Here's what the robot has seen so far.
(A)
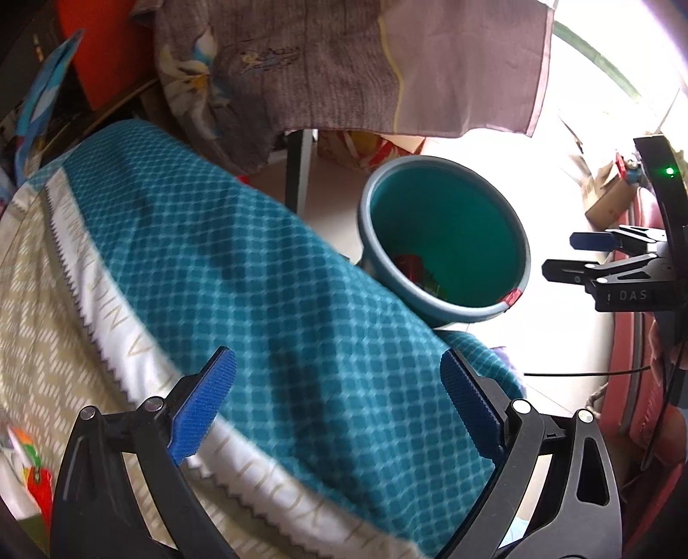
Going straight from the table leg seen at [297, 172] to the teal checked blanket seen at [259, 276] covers 413 millimetres.
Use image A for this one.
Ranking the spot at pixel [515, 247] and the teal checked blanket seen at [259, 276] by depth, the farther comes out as the spot at pixel [515, 247].
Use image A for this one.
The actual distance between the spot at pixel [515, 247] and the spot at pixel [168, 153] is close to 450 millimetres.
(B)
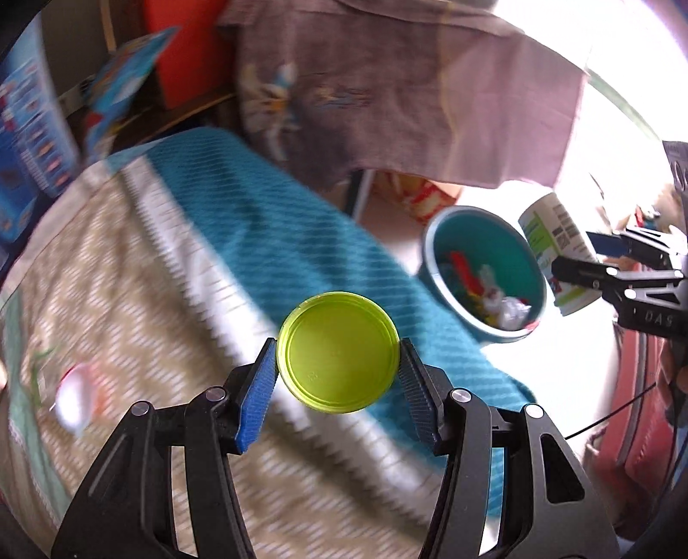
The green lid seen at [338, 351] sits 118 millimetres from the camera.
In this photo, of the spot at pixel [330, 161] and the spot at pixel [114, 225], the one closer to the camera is the spot at pixel [114, 225].
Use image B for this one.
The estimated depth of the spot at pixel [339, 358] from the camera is 117 millimetres.
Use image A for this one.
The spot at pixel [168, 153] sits 231 millimetres from the camera.
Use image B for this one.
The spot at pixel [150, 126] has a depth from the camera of 386 millimetres.
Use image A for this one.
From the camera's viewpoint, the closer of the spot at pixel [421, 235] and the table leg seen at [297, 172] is the spot at pixel [421, 235].
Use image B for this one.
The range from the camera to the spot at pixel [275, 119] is 485 millimetres.
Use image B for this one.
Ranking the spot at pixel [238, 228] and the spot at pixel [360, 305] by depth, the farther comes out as the spot at pixel [238, 228].
